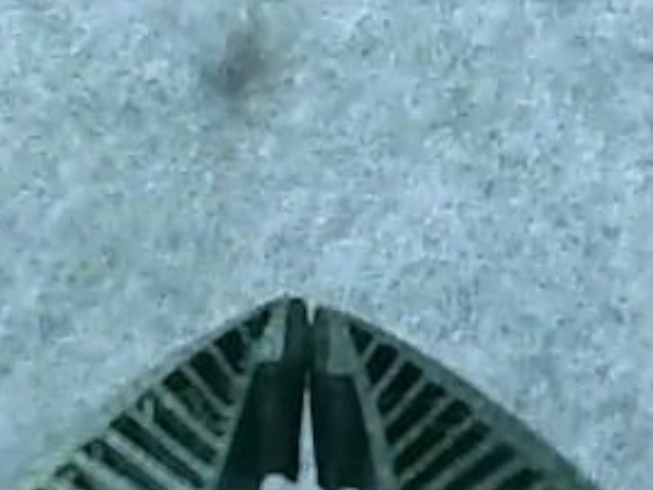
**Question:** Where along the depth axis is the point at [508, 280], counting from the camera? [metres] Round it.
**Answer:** 0.17 m.

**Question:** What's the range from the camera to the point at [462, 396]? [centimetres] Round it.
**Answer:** 11 cm.

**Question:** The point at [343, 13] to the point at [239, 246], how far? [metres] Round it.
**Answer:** 0.05 m.

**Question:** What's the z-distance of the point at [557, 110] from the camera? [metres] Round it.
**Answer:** 0.18 m.

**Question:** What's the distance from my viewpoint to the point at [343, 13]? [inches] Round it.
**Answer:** 8 in.

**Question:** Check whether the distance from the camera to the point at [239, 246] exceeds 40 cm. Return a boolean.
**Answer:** False

